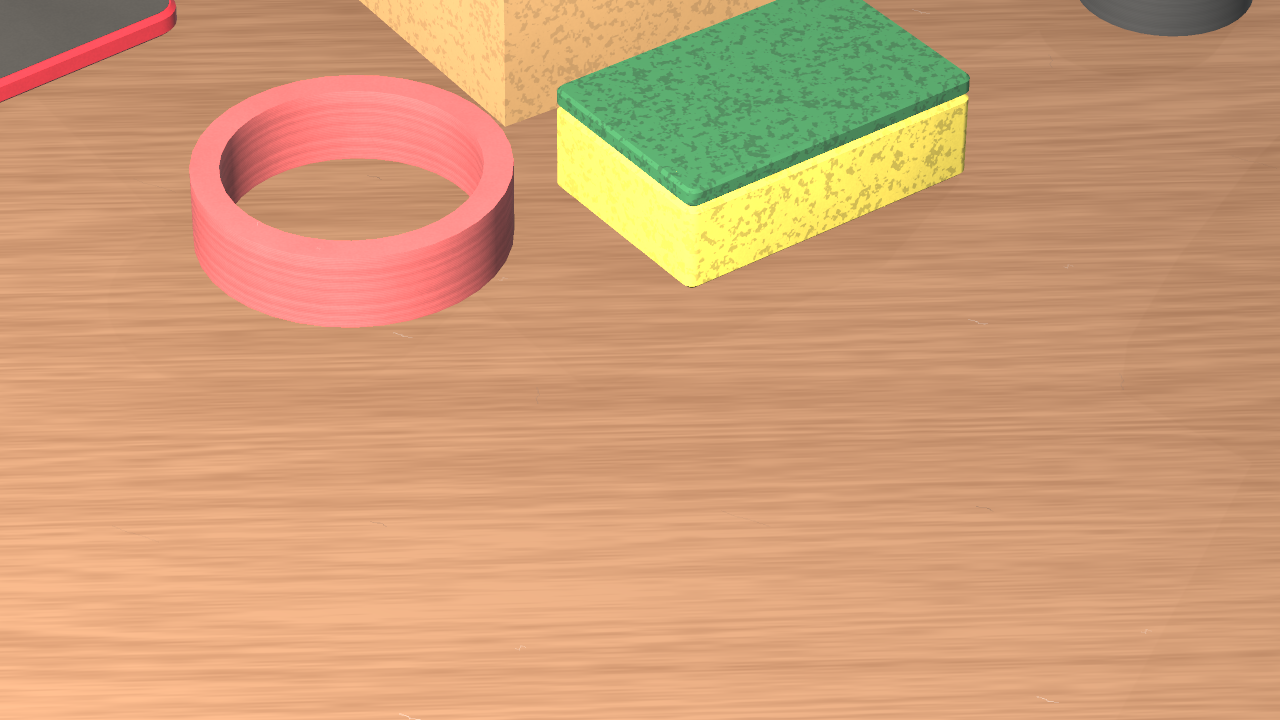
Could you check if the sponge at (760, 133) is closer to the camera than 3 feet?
no
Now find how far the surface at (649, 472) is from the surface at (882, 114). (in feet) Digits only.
0.5
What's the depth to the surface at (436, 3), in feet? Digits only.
4.6
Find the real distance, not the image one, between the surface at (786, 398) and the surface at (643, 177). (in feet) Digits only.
0.3
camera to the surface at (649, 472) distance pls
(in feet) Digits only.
4.2
